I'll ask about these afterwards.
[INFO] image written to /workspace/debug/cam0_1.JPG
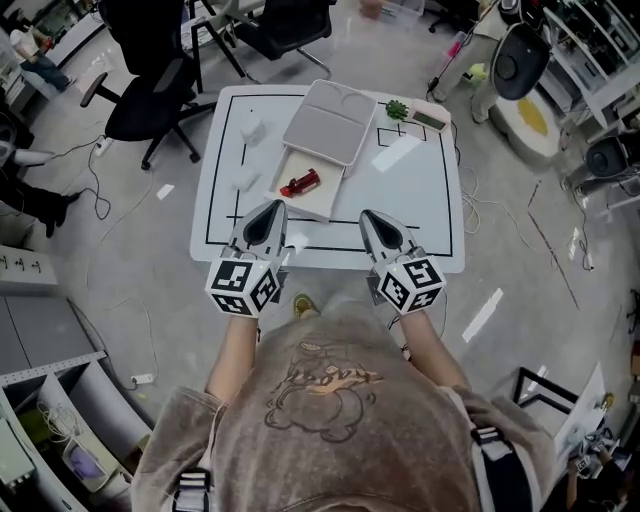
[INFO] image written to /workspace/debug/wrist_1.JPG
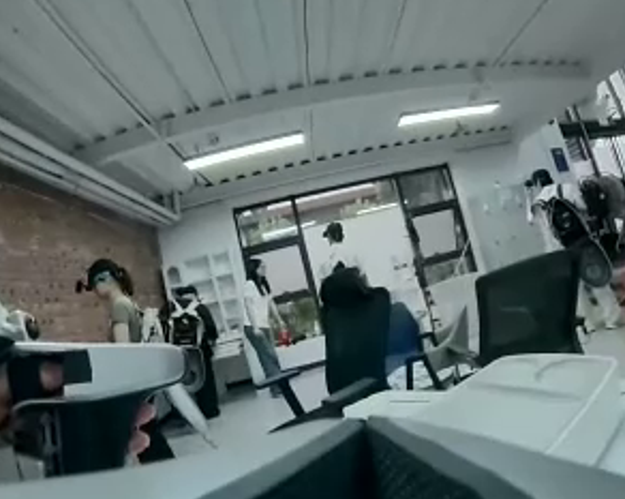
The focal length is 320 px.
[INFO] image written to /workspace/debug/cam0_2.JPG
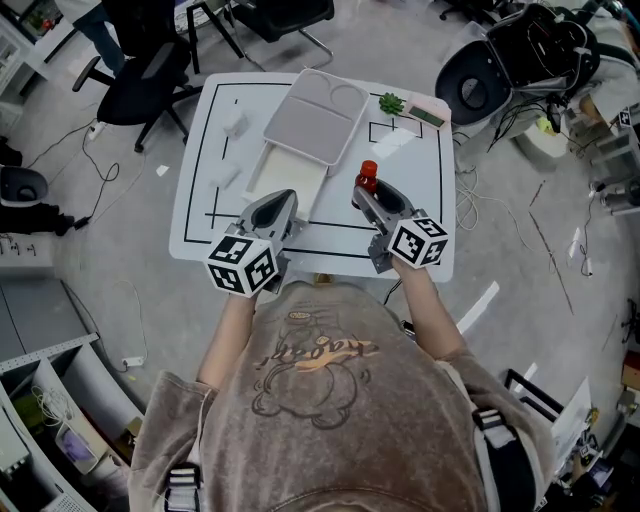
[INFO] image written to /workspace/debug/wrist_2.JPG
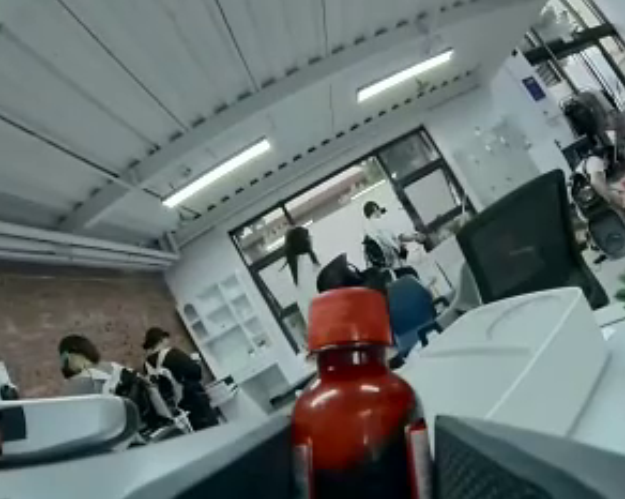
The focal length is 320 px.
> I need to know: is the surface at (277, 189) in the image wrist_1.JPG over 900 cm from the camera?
No
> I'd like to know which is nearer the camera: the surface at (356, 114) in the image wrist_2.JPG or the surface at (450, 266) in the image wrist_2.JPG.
The surface at (450, 266) in the image wrist_2.JPG
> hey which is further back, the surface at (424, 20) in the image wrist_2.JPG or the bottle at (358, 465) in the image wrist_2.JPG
The surface at (424, 20) in the image wrist_2.JPG
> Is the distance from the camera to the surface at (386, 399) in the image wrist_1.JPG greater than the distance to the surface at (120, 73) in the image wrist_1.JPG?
No
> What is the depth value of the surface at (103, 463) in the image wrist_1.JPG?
About 17 cm
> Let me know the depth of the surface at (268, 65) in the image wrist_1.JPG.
About 246 cm
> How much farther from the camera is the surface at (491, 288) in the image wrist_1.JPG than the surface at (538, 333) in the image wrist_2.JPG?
76 cm
